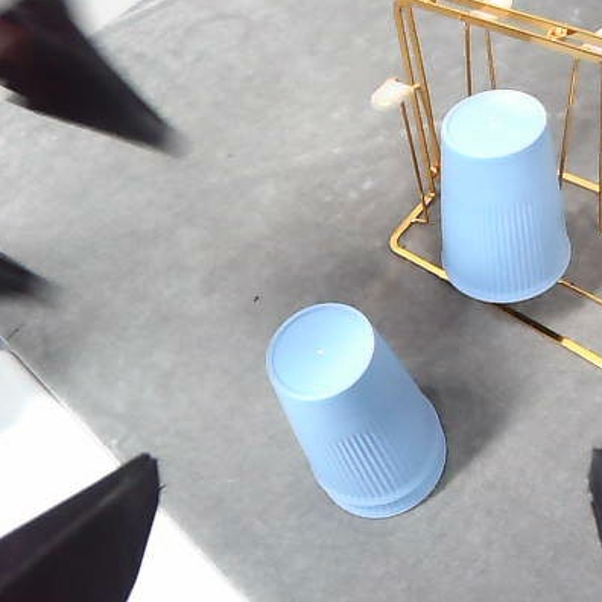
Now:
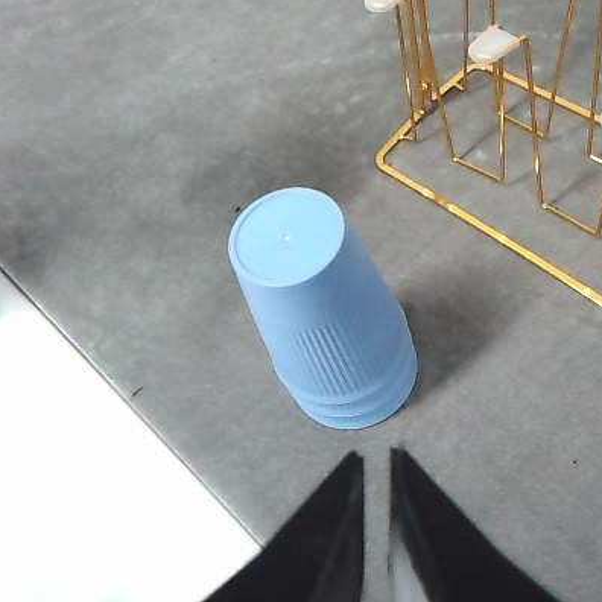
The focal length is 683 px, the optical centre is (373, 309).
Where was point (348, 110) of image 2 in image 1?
[361, 196]
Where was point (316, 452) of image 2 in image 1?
[343, 547]
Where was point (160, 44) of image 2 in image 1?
[178, 142]
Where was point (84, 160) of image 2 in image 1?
[107, 257]
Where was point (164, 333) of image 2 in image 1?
[187, 427]
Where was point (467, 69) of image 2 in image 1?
hidden
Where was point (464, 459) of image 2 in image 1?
[495, 550]
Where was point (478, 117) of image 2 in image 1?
hidden
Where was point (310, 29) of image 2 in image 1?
[321, 120]
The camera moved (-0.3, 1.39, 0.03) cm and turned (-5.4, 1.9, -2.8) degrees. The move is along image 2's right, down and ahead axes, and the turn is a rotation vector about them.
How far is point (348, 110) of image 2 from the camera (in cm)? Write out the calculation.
In image 1: (361, 196)
Lens distortion: small
Corrected for the turn = (361, 196) rotated by (5.4, -1.9, 2.8) degrees = (345, 127)
Disparity in y = 127 - 110 = 17 px
Pixels from centre = 127 - 309 = -182 px
Depth = (focal length * move down - pixels from centre * move ahead) / disparity = (683 * 1.39 - (-182) * 0.03) / 17 = (949.37 - (-5.46)) / 17 = 954.83 / 17 = 56.2 cm
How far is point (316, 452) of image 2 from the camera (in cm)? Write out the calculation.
In image 1: (343, 547)
Lens distortion: small
Corrected for the turn = (343, 547) rotated by (5.4, -1.9, 2.8) degrees = (312, 475)
Disparity in y = 475 - 452 = 23 px
Pixels from centre = 475 - 309 = 166 px
Depth = (focal length * move down - pixels from centre * move ahead) / disparity = (683 * 1.39 - 166 * 0.03) / 23 = (949.37 - 4.98) / 23 = 944.39 / 23 = 41.1 cm
